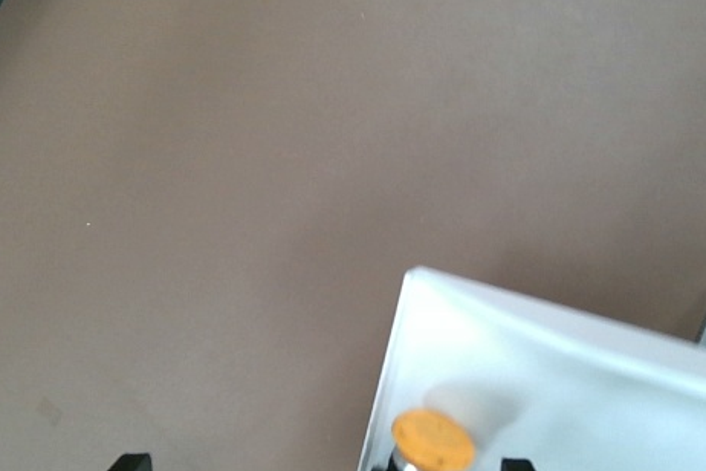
Judging by eye, the orange cap seen at (433, 442) is 10 inches from the camera.
For the orange cap seen at (433, 442), the width is 1 inch.
